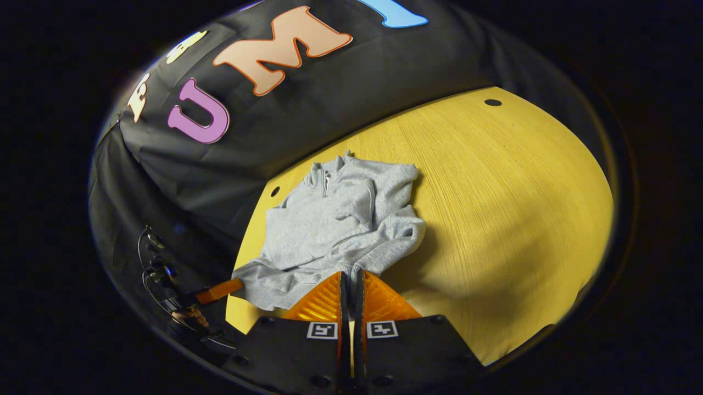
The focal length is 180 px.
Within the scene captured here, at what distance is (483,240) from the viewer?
0.629 feet

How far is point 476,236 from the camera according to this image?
0.201 meters

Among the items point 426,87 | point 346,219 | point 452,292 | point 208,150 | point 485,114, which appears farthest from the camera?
point 208,150

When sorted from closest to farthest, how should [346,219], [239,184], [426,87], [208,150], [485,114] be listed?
1. [346,219]
2. [485,114]
3. [426,87]
4. [208,150]
5. [239,184]

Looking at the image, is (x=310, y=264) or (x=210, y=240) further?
(x=210, y=240)

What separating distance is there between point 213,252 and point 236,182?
0.521 metres

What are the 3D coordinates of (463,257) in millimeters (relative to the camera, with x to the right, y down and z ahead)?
(151, 86, 197)

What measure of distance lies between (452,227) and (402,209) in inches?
3.32

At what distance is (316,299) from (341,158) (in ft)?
1.409

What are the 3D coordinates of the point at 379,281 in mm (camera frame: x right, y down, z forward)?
(20, 68, 119)

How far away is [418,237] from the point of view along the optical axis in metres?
0.168

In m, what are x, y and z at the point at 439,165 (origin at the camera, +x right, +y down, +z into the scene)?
(0.173, -0.081, 0.313)

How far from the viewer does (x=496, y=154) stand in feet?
0.799

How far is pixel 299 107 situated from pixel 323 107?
0.070 m

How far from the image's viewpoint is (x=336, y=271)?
5.54 inches

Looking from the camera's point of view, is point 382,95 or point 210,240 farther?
point 210,240

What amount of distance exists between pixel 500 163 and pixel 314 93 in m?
0.485

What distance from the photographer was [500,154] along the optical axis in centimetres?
23.8

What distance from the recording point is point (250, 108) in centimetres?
39.8

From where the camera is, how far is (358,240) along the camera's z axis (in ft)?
0.798

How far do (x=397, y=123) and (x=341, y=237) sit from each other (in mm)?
437

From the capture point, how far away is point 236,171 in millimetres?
597

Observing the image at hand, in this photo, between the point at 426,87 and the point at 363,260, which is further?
the point at 426,87
